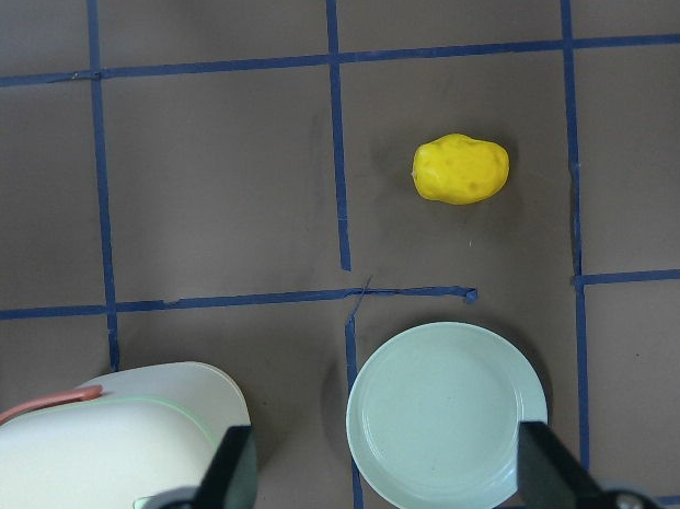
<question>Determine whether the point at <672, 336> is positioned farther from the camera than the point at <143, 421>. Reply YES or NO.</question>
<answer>YES</answer>
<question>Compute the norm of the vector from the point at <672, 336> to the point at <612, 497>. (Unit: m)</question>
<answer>0.494</answer>
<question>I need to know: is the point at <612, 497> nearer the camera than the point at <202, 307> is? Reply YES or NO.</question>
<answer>YES</answer>
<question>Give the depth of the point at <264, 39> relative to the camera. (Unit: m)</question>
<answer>0.507</answer>
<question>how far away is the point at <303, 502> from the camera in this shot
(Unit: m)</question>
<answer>0.529</answer>
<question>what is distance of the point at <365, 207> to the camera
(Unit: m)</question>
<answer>0.513</answer>
